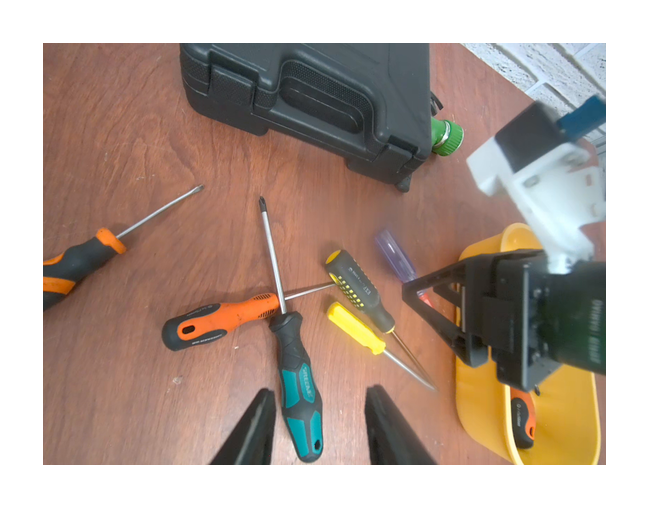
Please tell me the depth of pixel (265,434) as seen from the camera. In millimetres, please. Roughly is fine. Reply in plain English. Relative to the camera, pixel (265,434) sits at a depth of 72 millimetres.
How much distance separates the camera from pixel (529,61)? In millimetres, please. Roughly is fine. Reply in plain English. The distance from the camera to pixel (529,61) is 472 millimetres.
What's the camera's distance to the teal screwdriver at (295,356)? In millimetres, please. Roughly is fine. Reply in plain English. The picture puts the teal screwdriver at (295,356) at a depth of 188 millimetres.
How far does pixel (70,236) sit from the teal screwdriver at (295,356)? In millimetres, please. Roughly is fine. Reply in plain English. The Euclidean distance from the teal screwdriver at (295,356) to pixel (70,236) measures 183 millimetres.
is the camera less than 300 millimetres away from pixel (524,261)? yes
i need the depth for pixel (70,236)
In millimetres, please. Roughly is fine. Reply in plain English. Looking through the camera, pixel (70,236) is about 168 millimetres away.
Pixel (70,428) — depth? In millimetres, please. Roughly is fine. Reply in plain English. Pixel (70,428) sits 148 millimetres from the camera.
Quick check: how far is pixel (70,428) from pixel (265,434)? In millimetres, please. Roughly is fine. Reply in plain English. The 3D distance between pixel (70,428) and pixel (265,434) comes to 173 millimetres.
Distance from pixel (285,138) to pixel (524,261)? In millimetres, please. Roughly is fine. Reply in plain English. The real-world distance between pixel (524,261) and pixel (285,138) is approximately 227 millimetres.
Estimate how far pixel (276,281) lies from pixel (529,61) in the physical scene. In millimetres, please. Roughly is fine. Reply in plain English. Between pixel (529,61) and pixel (276,281), the distance is 636 millimetres.
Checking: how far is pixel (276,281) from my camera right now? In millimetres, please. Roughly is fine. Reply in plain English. The distance from the camera to pixel (276,281) is 207 millimetres.
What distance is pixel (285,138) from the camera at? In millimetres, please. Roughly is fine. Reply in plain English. The camera is separated from pixel (285,138) by 254 millimetres.
